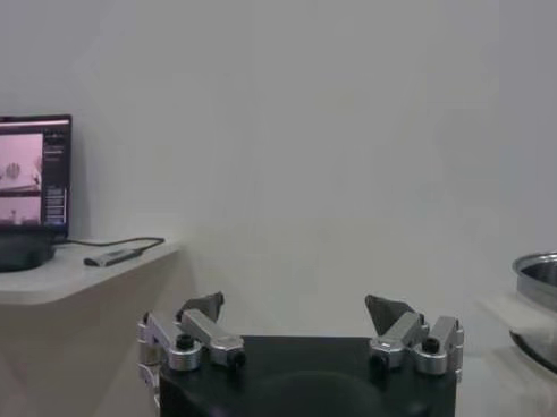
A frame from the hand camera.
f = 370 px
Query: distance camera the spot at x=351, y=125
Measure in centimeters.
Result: 66.2
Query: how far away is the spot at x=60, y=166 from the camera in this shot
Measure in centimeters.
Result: 73.2
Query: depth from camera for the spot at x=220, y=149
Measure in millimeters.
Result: 705
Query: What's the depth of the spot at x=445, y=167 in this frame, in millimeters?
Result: 639
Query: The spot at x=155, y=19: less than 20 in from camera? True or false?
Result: false
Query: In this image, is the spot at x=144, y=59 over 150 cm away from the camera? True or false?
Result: false
